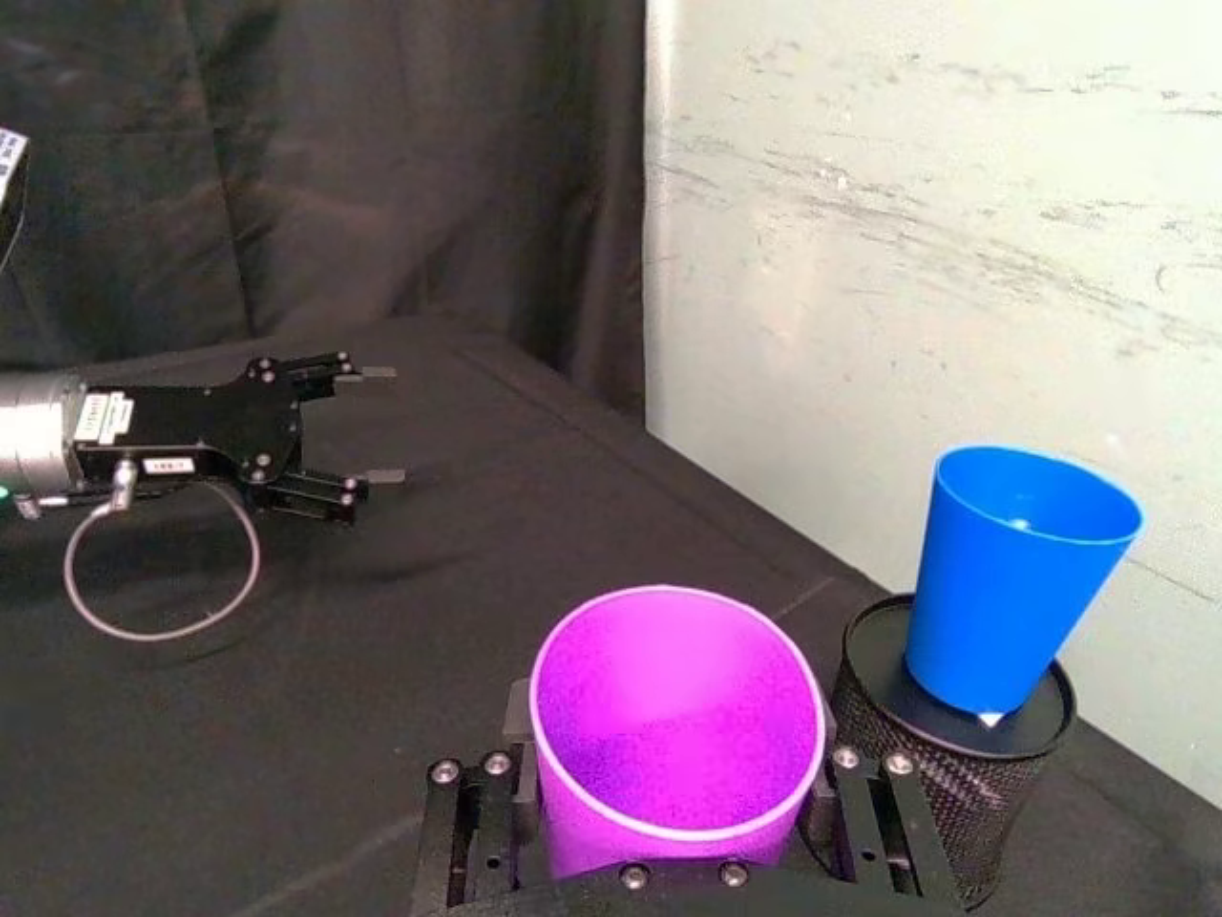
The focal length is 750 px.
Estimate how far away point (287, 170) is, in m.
0.761
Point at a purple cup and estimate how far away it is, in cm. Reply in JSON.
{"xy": [676, 705], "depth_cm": 16.8}
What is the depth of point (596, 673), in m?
0.162
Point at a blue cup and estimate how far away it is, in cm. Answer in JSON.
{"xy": [999, 574], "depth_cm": 23.3}
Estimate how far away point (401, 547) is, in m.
0.490
